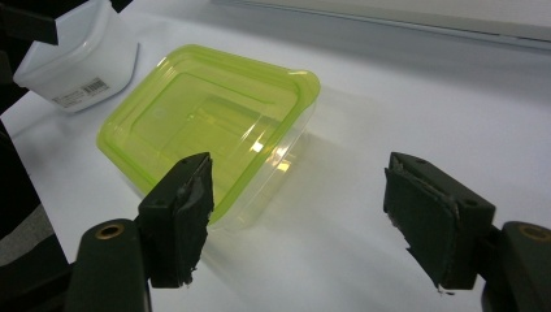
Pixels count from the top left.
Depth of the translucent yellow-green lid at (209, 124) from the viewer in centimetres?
Approx. 21.3 centimetres
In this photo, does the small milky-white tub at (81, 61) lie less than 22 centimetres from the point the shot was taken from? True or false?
False
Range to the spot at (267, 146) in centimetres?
Approx. 15.5 centimetres
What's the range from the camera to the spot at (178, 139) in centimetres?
Approx. 21.3 centimetres
